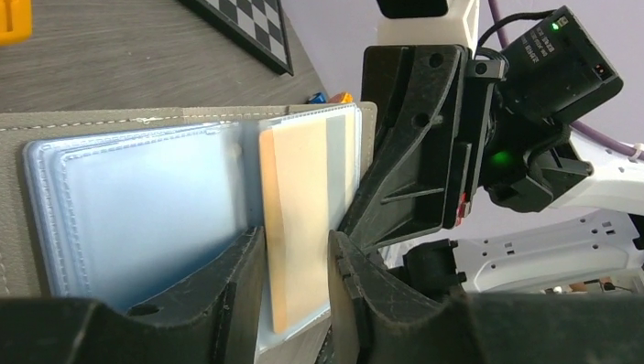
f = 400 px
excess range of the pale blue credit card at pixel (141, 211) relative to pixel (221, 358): 3.9 cm.
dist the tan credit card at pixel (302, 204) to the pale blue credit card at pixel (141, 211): 6.7 cm.
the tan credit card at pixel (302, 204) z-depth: 15.9 cm.
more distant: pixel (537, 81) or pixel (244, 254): Pixel (537, 81).
